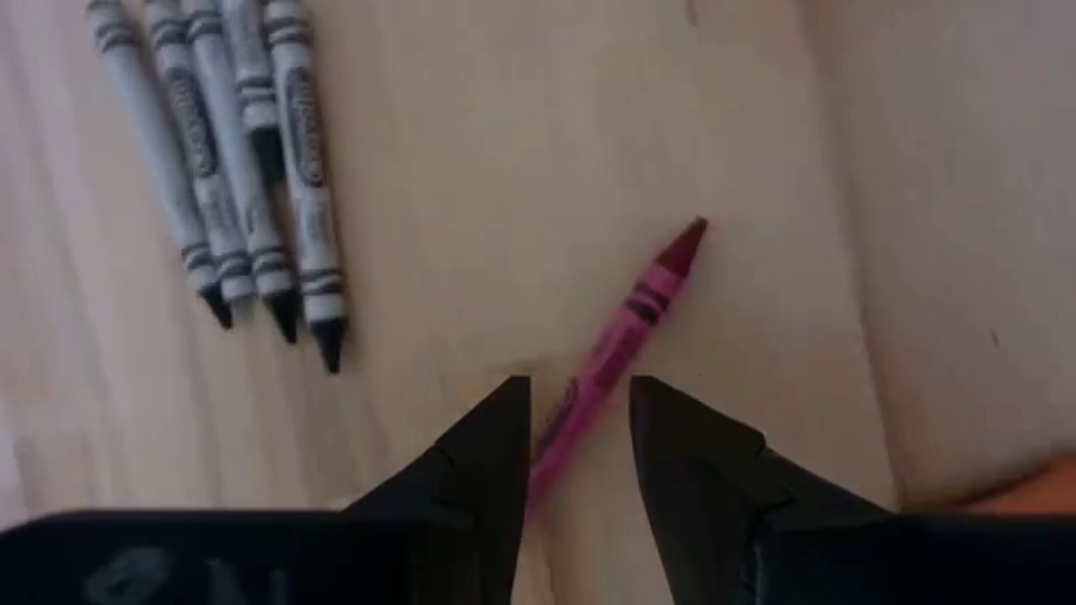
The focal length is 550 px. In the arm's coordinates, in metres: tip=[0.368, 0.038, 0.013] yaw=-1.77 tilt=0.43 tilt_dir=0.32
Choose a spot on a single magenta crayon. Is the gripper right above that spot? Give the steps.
Single magenta crayon: pixel (609, 350)
Where the gripper would land: (598, 396)
Error right in the image ~ 0.003 m
Error up in the image ~ 0.011 m
Image right, in the arm's axes = (cos(yaw), sin(yaw)) = (cos(-1.77), sin(-1.77)) = (-0.198, -0.980)
Image up, in the arm's axes = (-sin(yaw), cos(yaw)) = (0.980, -0.198)
Move = error right * image right + error up * image up = 0.003 * (-0.198, -0.980) + 0.011 * (0.980, -0.198) = (0.010, -0.005) m
Target = tip + move = (0.368, 0.038) + (0.010, -0.005) = (0.378, 0.033) m
Distance to move = sqrt(0.010**2 + (-0.005)**2) = 0.011 m
Lined up (within 0.02 m)? 0.011 < 0.02, so yes
